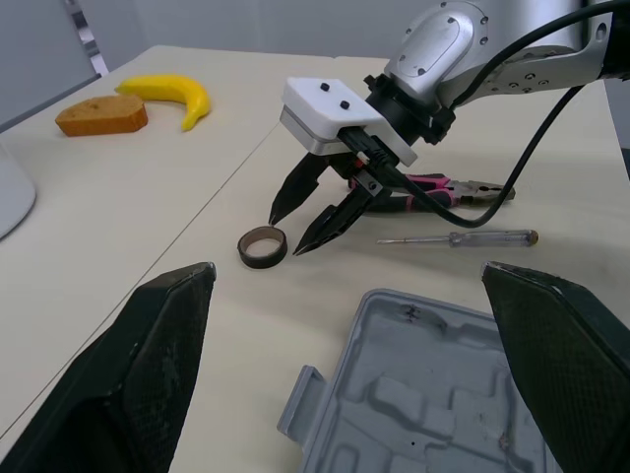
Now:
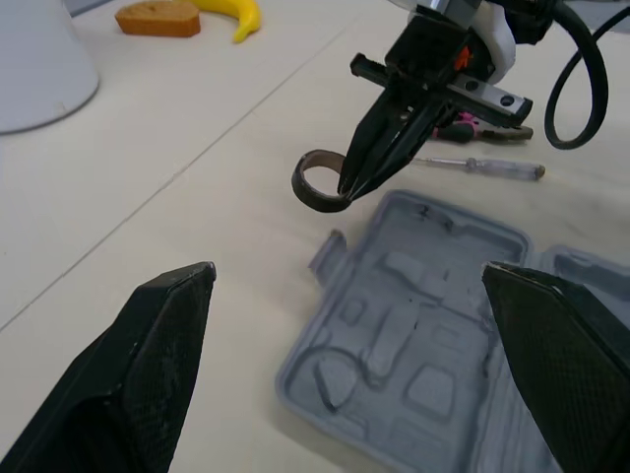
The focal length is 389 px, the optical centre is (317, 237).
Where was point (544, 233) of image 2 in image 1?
hidden
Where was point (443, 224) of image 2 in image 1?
[436, 325]
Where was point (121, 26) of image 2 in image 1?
[63, 129]
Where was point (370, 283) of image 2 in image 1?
[359, 426]
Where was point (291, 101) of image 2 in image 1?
[248, 190]
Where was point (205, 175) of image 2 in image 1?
hidden
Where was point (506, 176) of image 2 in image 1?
[496, 248]
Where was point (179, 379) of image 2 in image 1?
on the gripper
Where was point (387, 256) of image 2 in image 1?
[375, 385]
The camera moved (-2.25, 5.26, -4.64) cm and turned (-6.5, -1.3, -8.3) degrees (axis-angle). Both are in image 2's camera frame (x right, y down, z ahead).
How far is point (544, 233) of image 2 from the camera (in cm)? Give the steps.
In image 1: hidden, so can't triangulate
Depth ≈ 32.4 cm
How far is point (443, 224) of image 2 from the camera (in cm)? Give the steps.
In image 1: (436, 325)
Lens distortion: small
Corrected for the turn = (436, 325) rotated by (6.5, 1.3, 8.3) degrees = (432, 297)
Disparity in y = 297 - 224 = 73 px
Pixels from centre = 297 - 237 = 60 px
Depth = (focal length × move down - pixels from centre × move ahead) / disparity = (389 × 5.26 - 60 × (-4.64)) / 73 = (2046.14 - (-278.4)) / 73 = 2324.54 / 73 = 31.8 cm
